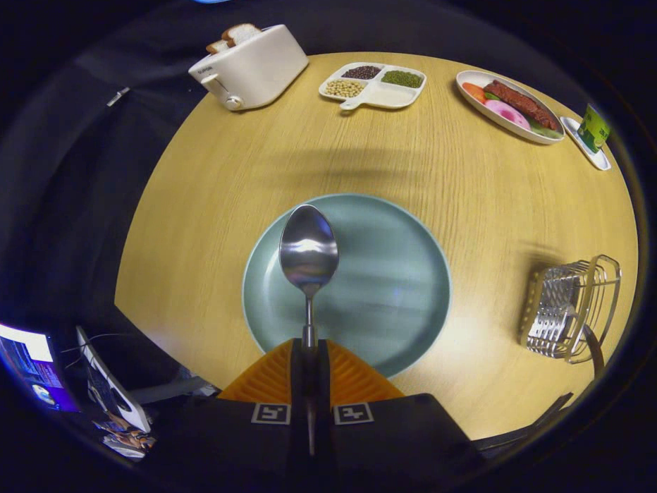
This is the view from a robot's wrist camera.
<question>Depth of the plate at (413, 300) minus depth of the spoon at (308, 252)? In centimetres, please.</question>
<answer>5.3 centimeters</answer>
<question>What's the z-distance of the desk at (251, 180) from the camera? In centimetres, please.</question>
<answer>30.4 centimeters</answer>
<question>does the point at (148, 236) exceed 20 centimeters in distance from the camera</question>
<answer>Yes</answer>
<question>Does the point at (213, 204) sit beyond the 20 centimeters mark from the camera?</question>
<answer>Yes</answer>
<question>How far does the camera sit from the point at (252, 190)? In centimetres, please.</question>
<answer>29.8 centimeters</answer>
<question>how far between the desk at (251, 180) and the spoon at (308, 252)
In centimetres, please.</question>
<answer>21.1 centimeters</answer>
